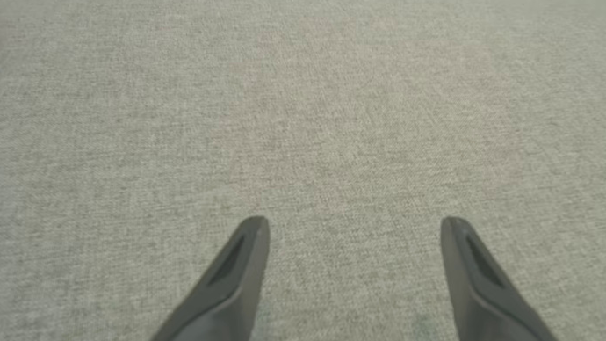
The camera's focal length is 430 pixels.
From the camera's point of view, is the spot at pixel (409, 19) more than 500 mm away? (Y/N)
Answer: N
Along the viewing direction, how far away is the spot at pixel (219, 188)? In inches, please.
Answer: 6.0 in
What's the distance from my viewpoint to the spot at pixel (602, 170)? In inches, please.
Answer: 6.7 in
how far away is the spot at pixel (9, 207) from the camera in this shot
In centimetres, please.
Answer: 14.3 cm
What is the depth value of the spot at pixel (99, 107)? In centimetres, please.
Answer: 18.4 cm
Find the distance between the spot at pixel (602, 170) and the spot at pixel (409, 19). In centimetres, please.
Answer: 15.0 cm
